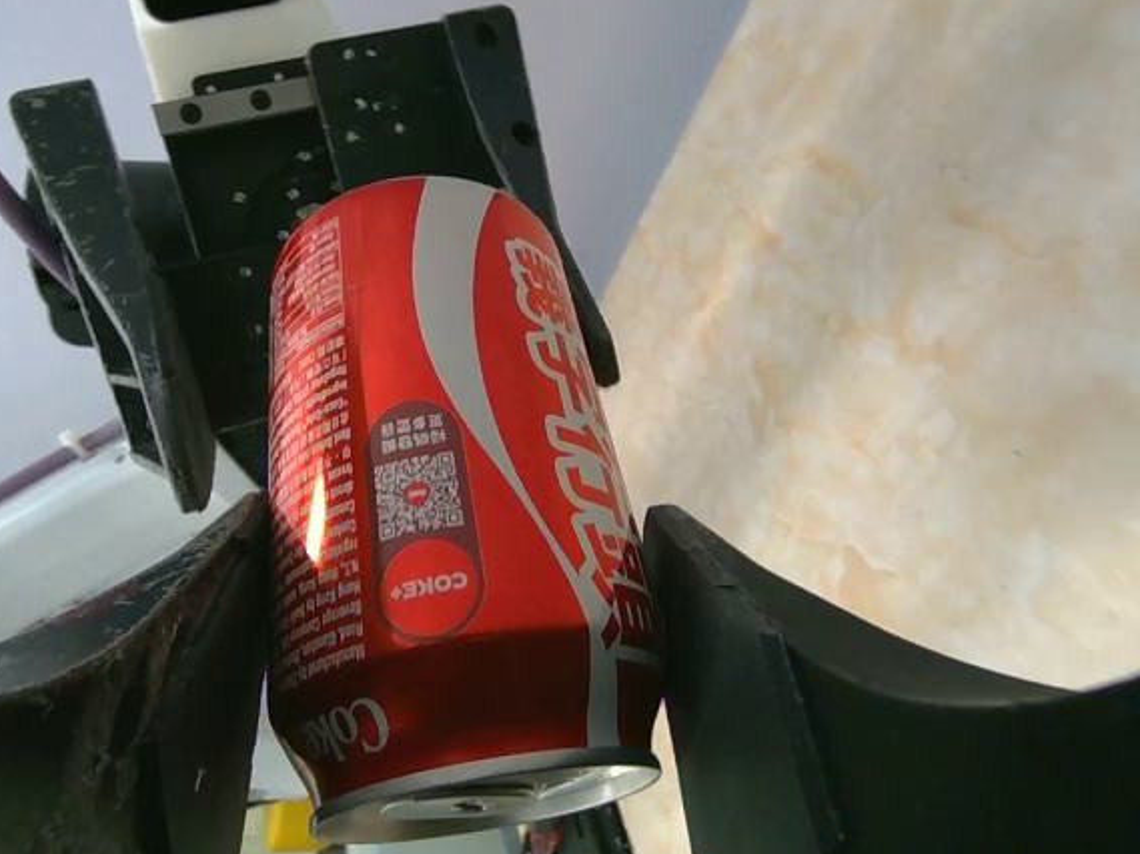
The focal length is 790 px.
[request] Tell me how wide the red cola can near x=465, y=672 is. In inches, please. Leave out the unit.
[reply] 2.2
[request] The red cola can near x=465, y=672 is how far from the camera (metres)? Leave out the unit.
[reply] 0.099
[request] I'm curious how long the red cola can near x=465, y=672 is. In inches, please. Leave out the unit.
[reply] 4.4
